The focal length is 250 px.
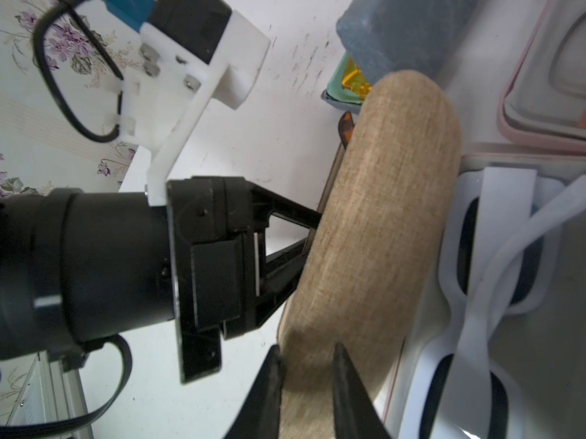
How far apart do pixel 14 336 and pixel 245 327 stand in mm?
76

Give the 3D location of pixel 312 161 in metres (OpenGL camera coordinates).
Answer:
(0.016, 0.044, -0.198)

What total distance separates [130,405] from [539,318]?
358mm

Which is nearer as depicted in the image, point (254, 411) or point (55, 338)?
point (254, 411)

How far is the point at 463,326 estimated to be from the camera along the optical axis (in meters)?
0.104

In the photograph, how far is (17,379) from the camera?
17.79 inches

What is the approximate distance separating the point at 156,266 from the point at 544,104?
0.637 feet

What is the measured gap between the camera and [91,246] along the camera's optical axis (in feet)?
0.292

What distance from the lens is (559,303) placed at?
101 mm

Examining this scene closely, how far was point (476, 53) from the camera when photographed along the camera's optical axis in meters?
0.142

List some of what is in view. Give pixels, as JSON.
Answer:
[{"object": "clear case", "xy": [482, 266]}]

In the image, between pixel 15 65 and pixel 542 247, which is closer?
pixel 542 247

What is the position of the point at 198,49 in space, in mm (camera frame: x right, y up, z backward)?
(-43, 73, -113)

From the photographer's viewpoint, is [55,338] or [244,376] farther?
[244,376]

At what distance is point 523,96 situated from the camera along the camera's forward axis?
125 mm

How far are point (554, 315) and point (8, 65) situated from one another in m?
0.578

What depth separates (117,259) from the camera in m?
0.091

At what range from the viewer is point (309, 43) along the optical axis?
0.227 meters
